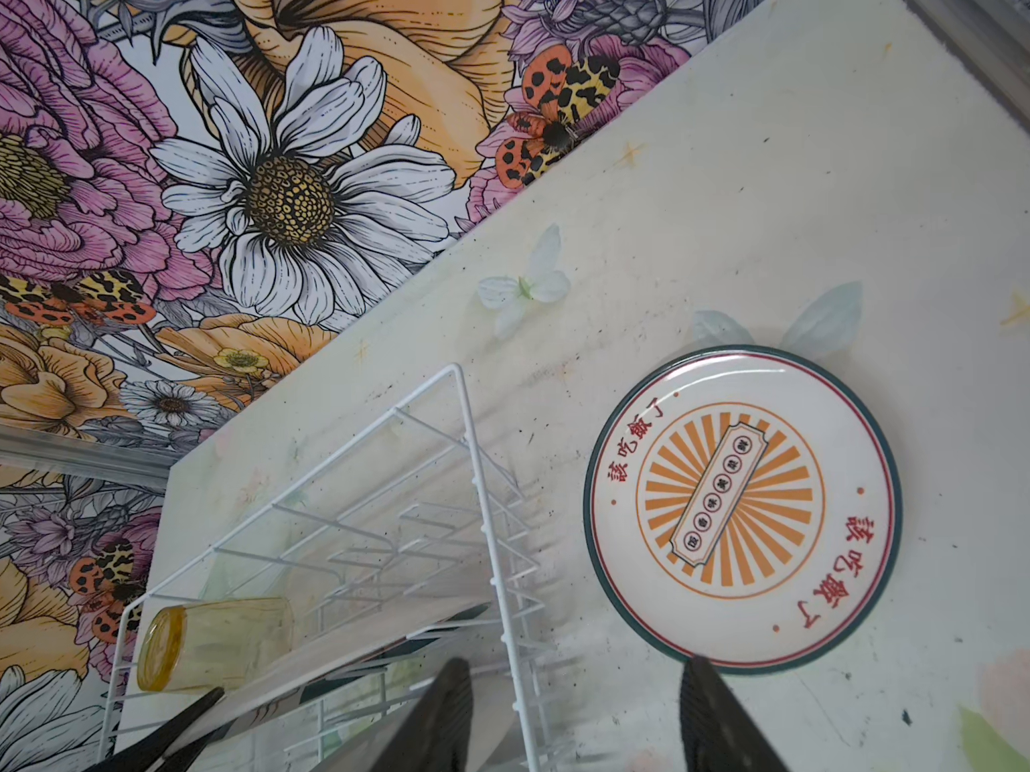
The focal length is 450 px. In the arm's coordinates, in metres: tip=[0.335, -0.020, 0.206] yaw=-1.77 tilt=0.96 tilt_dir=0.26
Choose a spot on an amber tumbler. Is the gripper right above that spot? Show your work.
Amber tumbler: at (219, 643)
Going straight down, the gripper lands at: (751, 633)
Offset right in the picture ≈ -0.425 m
Offset up in the picture ≈ -0.015 m
Picture right, in the arm's axes = (cos(yaw), sin(yaw)) = (cos(-1.77), sin(-1.77)) = (-0.198, -0.980)
Picture up, in the arm's axes = (-sin(yaw), cos(yaw)) = (0.980, -0.198)
Move = offset right * picture right + offset up * picture up = -0.425 * (-0.198, -0.980) + (-0.015) * (0.980, -0.198) = (0.069, 0.419) m
Target = tip + move = (0.335, -0.020) + (0.069, 0.419) = (0.404, 0.399) m
Distance to move = sqrt(0.069^2 + 0.419^2) = 0.425 m
Lined up (within 0.02 m)? 0.425 >= 0.02, so no
